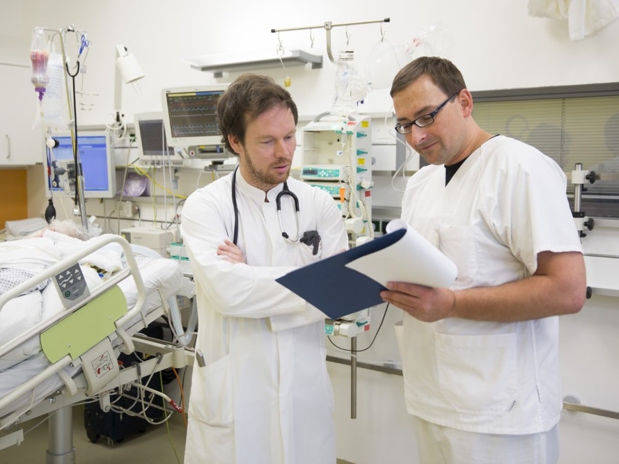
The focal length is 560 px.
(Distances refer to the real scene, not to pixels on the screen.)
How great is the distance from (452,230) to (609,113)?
1.42 m

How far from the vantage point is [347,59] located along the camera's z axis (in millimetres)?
2417

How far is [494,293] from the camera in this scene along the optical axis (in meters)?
1.23

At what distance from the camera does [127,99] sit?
12.9 feet

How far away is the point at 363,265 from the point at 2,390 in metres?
1.26

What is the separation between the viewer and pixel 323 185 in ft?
8.13

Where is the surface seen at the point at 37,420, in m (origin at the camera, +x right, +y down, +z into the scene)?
(-1.74, 1.21, 3.59)

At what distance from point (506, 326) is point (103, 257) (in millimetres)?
1611

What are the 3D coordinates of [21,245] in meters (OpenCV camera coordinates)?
(-1.13, 0.05, 2.20)

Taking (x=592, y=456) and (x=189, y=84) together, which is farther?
(x=189, y=84)

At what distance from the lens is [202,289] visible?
161 cm

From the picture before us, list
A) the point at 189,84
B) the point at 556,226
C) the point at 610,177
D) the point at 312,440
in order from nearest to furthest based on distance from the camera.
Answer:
the point at 556,226 < the point at 312,440 < the point at 610,177 < the point at 189,84

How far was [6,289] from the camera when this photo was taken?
1924 millimetres

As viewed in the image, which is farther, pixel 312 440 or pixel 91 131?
pixel 91 131

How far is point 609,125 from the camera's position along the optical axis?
7.63 feet

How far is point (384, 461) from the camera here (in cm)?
291

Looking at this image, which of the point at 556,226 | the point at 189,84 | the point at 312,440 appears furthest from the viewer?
the point at 189,84

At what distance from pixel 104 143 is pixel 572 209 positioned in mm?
2952

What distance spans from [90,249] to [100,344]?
387 mm

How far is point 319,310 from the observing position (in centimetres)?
153

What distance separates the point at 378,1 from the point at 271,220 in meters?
1.64

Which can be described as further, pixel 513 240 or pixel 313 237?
pixel 313 237

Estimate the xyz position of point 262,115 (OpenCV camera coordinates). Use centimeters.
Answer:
(-13, -33, 157)
